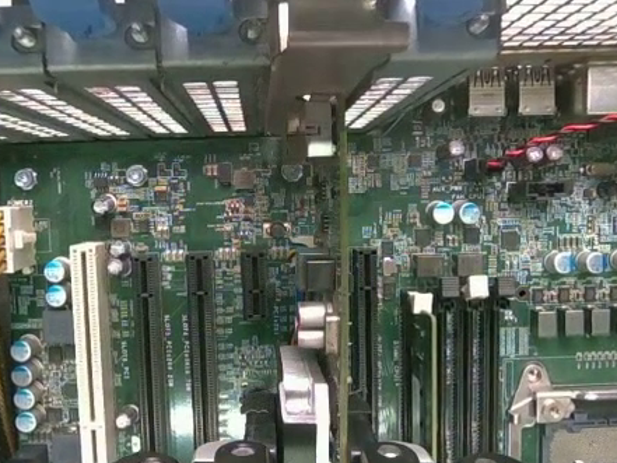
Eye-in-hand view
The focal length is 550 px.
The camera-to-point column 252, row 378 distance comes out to 21.2 cm.
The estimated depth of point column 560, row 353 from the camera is 22.1 cm.
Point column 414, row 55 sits 10.3 cm from the camera.
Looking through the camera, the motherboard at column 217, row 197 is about 20.7 cm away.
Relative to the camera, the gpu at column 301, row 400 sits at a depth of 12.6 cm.
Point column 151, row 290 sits 20.1 cm from the camera.
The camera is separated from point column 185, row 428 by 21.1 cm.
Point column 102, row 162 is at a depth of 20.3 cm.
